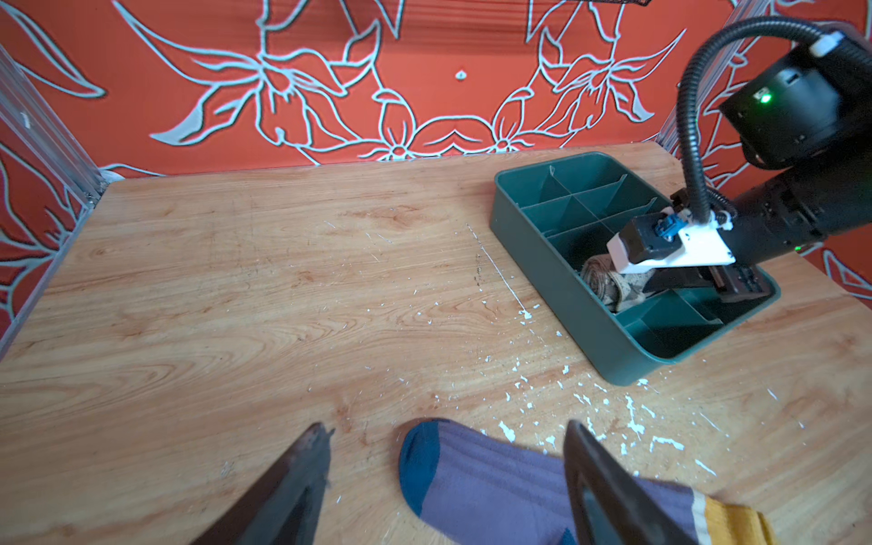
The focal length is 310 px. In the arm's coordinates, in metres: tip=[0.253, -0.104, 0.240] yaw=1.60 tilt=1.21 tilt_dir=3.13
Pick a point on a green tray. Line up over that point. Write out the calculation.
Green tray: at (566, 292)
Where the gripper would land: (414, 520)
Error right in the picture ≈ 0.170 m
Error up in the picture ≈ 0.195 m
Picture right, in the arm's axes = (cos(yaw), sin(yaw)) = (cos(1.60), sin(1.60)) = (-0.029, 1.000)
Picture up, in the arm's axes = (-sin(yaw), cos(yaw)) = (-1.000, -0.029)
Move = error right × picture right + error up × picture up = 0.170 × (-0.029, 1.000) + 0.195 × (-1.000, -0.029) = (-0.200, 0.164) m
Target = tip + move = (0.253, -0.104) + (-0.200, 0.164) = (0.053, 0.060) m
Length of the move = √((-0.200)² + 0.164²) = 0.259 m
Lined up before the move (within 0.02 m)? 0.259 ≥ 0.02, so no
